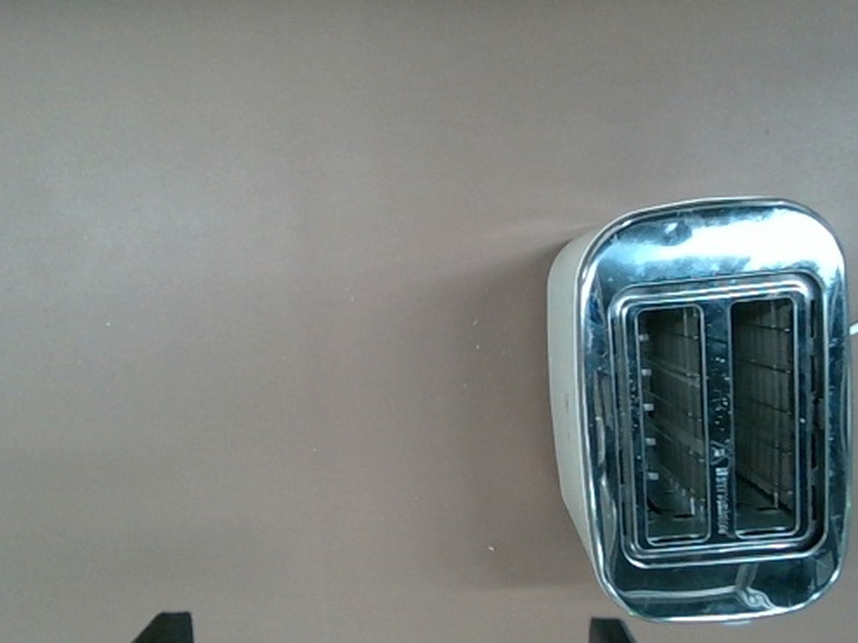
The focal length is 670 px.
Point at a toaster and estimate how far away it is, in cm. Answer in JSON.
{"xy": [715, 428], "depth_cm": 38.8}
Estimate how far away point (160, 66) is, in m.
0.539
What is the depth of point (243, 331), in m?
0.568
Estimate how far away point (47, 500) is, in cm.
59.5
